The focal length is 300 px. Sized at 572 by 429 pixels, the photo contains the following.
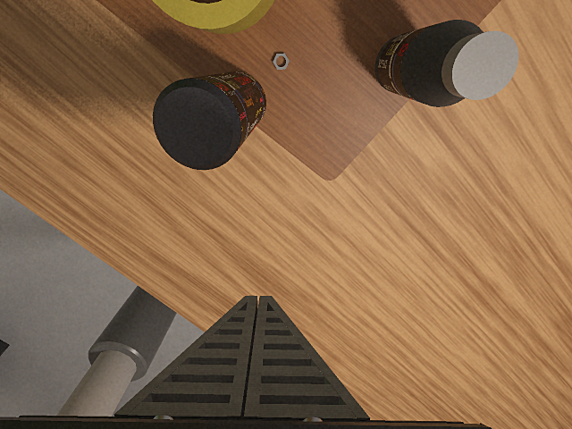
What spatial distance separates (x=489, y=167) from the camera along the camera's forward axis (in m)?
0.311

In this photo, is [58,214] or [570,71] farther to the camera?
[58,214]

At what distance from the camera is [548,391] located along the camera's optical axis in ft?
1.501

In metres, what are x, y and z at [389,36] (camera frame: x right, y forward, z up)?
(0.090, 0.264, 0.155)

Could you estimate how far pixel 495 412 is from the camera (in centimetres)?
48.8

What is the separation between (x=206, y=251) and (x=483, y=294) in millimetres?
353

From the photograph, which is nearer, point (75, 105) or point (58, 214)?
point (75, 105)

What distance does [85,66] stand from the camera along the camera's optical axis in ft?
0.951

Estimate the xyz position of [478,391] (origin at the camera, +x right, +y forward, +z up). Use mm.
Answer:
(297, 467, -272)

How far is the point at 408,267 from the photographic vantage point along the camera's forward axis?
372 millimetres

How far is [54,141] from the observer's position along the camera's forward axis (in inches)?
12.83

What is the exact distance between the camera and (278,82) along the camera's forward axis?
28.6cm

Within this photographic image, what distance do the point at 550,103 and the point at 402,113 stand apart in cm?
13.4

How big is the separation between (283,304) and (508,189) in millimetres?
295

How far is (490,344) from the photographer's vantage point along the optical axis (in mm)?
422

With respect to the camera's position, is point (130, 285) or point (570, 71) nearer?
point (570, 71)

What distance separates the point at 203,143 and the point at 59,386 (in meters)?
2.332
